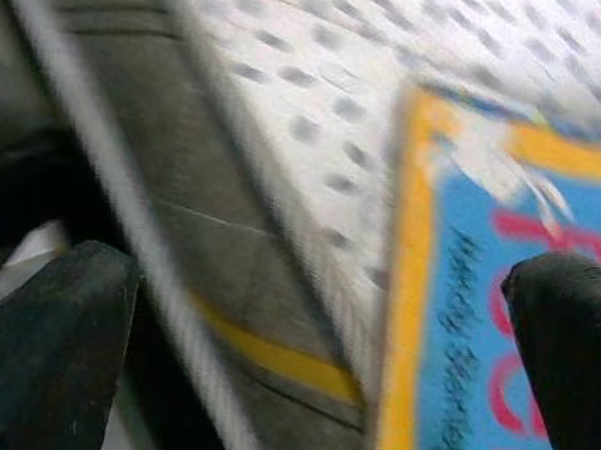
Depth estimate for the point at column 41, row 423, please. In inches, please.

2.4 inches

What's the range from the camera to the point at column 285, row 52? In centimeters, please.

20.5 centimeters

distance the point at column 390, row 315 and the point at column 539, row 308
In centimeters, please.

8.2 centimeters

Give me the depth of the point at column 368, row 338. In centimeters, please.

17.0 centimeters

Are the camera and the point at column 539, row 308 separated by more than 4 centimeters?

yes

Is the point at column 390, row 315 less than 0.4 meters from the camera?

yes

